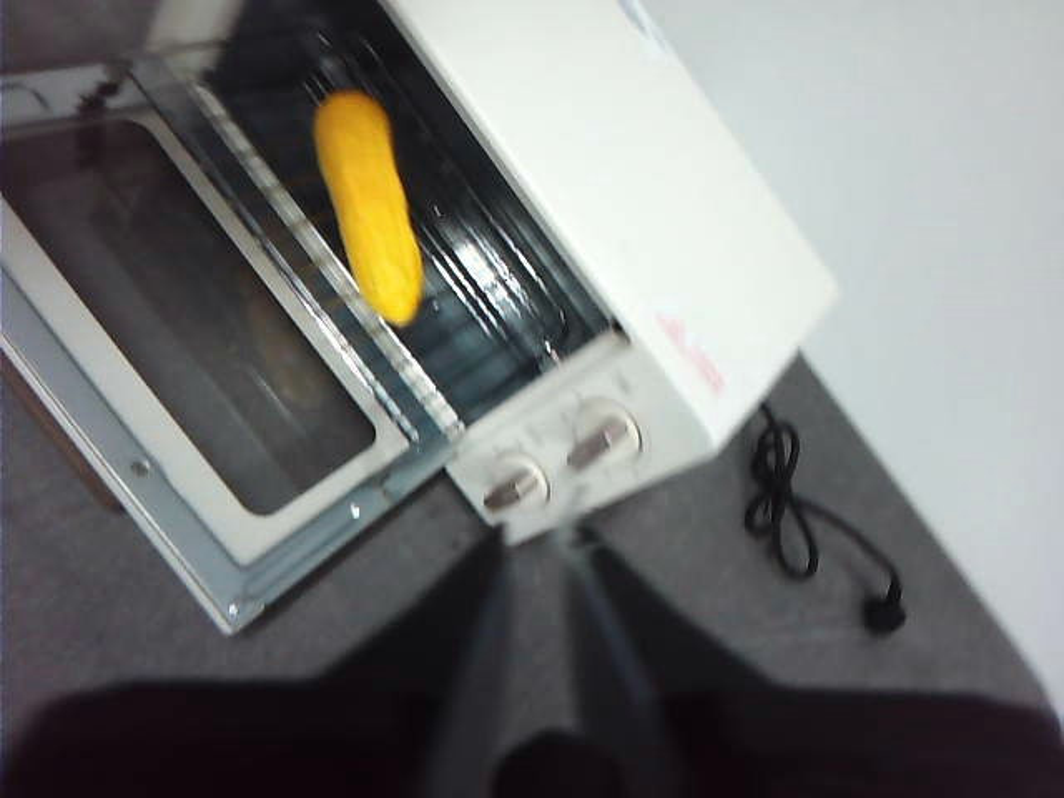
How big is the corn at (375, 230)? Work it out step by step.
Physical size: about 12.9 cm
Opposite edges: (341, 89), (398, 325)
Size in pixels = sqrt((398 - 341)^2 + (325 - 89)^2) = 243 px
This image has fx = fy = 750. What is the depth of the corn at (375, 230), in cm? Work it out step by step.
Distance = focal length * physical size / size in pixels = 750 * 12.9 / 243 = 39.8 cm
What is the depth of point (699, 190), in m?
0.421
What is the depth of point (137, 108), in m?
0.454
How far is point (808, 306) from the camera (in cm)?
44.6
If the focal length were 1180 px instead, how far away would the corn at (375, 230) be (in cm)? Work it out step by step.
Distance = focal length * physical size / size in pixels = 1180 * 12.9 / 243 = 62.6 cm
